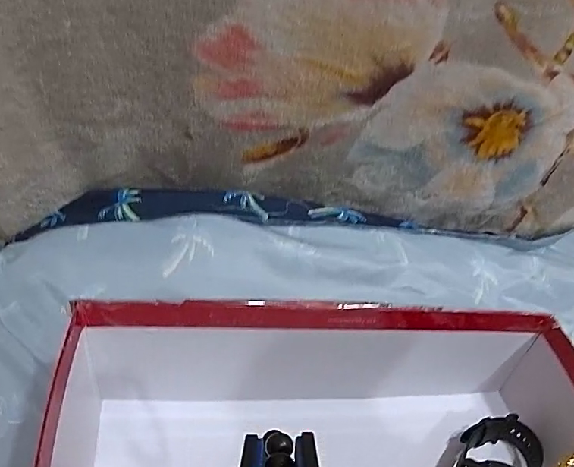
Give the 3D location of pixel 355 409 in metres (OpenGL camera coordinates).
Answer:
(0.049, -0.123, -0.311)

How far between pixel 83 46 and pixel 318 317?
246 millimetres

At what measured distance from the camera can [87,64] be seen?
30.1 centimetres

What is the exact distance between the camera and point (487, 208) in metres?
0.46

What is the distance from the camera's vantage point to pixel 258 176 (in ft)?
1.33

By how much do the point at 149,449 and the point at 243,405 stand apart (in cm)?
7.1

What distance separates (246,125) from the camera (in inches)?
14.33

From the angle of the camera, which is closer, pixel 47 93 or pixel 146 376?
pixel 146 376

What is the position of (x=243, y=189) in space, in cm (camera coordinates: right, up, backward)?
(-3.8, 4.0, -41.4)

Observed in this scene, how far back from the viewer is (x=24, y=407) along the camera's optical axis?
261 millimetres

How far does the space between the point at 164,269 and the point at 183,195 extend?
0.256 feet

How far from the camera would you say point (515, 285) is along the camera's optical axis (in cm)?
41.9

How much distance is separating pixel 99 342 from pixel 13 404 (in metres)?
0.09

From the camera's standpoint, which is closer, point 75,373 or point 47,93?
point 75,373

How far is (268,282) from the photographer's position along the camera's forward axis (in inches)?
13.69

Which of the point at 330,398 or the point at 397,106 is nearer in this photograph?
the point at 330,398

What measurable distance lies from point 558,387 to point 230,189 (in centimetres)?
31.3

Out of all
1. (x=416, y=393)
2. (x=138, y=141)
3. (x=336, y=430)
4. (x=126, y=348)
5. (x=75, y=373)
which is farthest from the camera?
(x=138, y=141)

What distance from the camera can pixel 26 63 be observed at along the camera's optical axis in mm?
288

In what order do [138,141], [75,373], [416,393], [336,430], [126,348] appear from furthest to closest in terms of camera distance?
[138,141] > [416,393] > [336,430] > [126,348] > [75,373]

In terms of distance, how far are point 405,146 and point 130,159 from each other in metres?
0.23

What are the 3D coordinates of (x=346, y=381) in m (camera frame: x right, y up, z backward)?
(0.041, -0.100, -0.304)

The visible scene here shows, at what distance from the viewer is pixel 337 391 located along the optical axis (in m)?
0.31
